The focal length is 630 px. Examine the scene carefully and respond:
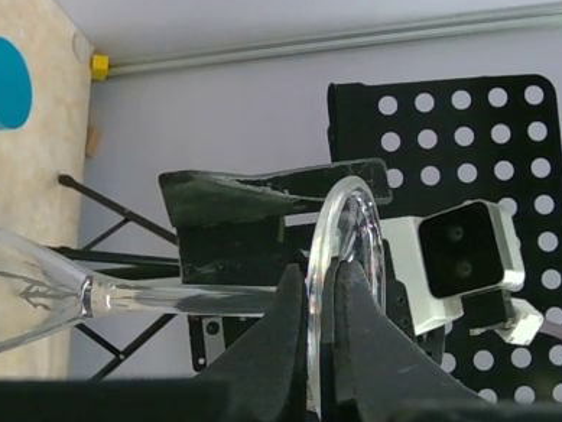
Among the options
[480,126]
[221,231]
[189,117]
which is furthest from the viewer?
[189,117]

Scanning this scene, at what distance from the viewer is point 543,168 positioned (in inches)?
27.67

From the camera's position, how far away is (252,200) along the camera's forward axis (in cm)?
24.9

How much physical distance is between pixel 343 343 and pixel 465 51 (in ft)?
3.46

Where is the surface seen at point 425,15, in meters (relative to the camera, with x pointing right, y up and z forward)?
(0.253, 0.342, 1.063)

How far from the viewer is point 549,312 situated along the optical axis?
27.37 inches

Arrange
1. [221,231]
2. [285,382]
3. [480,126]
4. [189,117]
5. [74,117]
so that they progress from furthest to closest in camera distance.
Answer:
1. [189,117]
2. [74,117]
3. [480,126]
4. [221,231]
5. [285,382]

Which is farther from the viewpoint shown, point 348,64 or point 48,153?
point 348,64

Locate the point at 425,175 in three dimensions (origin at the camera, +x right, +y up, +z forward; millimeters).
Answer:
(169, 41, 716)

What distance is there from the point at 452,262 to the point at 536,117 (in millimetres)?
479

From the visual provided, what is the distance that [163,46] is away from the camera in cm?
114.4

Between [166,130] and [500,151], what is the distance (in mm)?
626

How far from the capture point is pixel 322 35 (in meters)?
1.11

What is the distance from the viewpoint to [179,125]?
112.9 centimetres

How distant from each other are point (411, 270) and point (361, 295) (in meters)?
0.20

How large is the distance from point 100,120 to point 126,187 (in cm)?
14.6

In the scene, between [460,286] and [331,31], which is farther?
[331,31]

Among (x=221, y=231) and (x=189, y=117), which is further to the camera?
(x=189, y=117)

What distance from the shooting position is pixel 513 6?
3.411ft

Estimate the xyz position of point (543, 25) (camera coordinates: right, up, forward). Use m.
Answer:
(0.456, 0.322, 1.038)

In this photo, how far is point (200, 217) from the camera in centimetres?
25.9

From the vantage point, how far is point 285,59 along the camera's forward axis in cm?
112.5

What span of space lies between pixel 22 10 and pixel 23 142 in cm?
19.5
